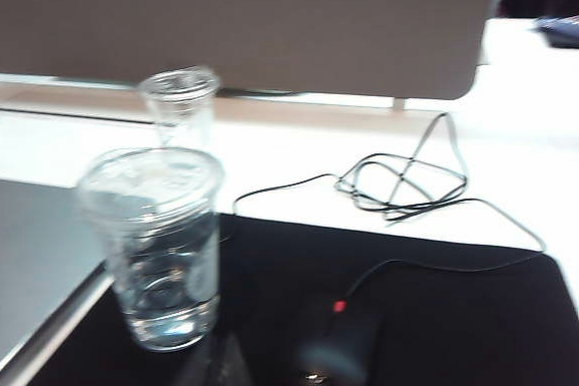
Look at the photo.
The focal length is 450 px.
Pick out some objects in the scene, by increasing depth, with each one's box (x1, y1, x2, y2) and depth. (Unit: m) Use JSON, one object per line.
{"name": "clear plastic cup", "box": [76, 147, 223, 351], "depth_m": 0.258}
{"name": "clear plastic cup", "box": [138, 66, 220, 150], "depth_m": 0.505}

